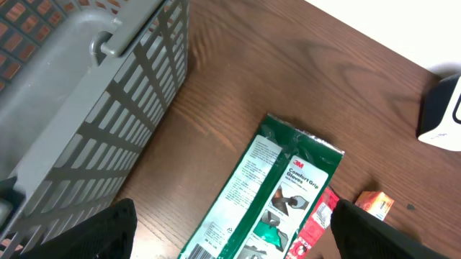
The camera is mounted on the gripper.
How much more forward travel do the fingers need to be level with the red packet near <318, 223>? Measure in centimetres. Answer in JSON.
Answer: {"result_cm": 18.6}
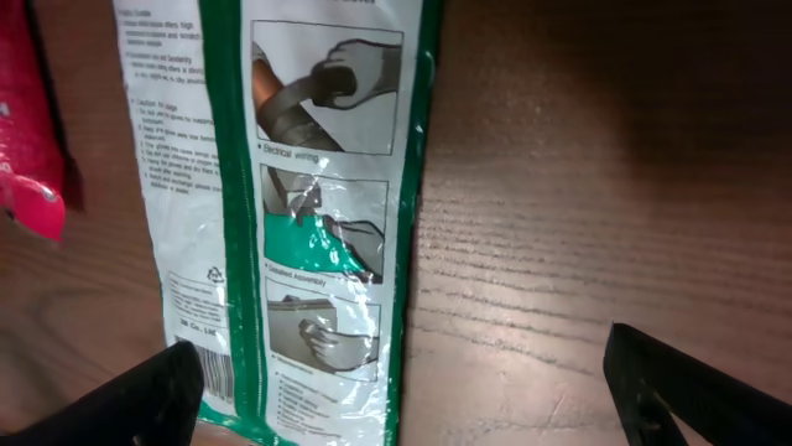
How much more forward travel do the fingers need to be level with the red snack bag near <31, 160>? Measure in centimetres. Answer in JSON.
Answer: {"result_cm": 11.7}
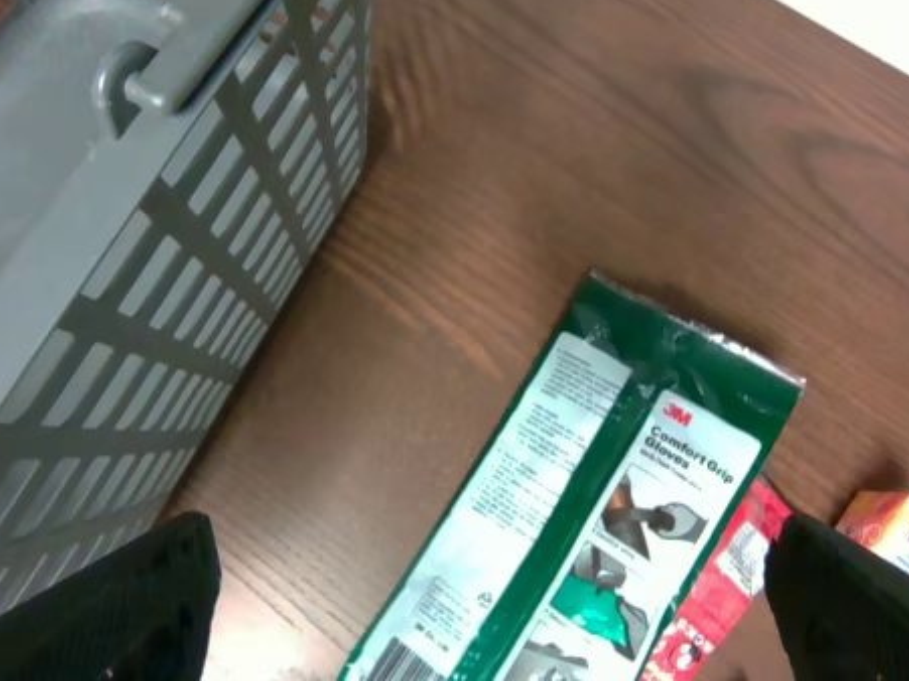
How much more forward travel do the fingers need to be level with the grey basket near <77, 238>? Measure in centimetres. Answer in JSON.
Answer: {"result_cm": 8.1}
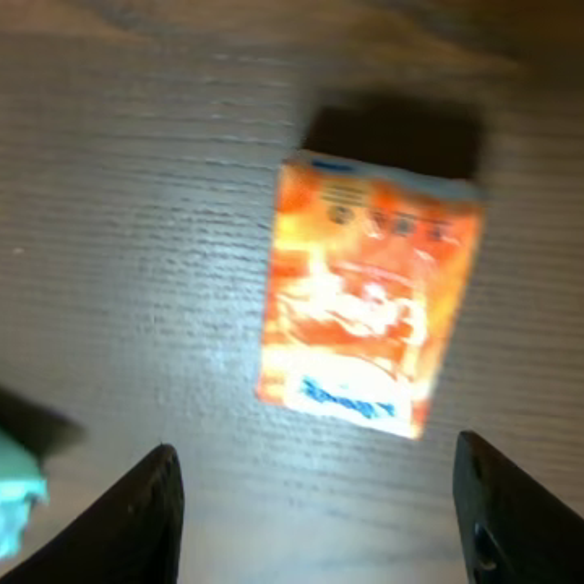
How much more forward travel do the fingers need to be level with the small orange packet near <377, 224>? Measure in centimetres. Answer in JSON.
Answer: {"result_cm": 5.1}
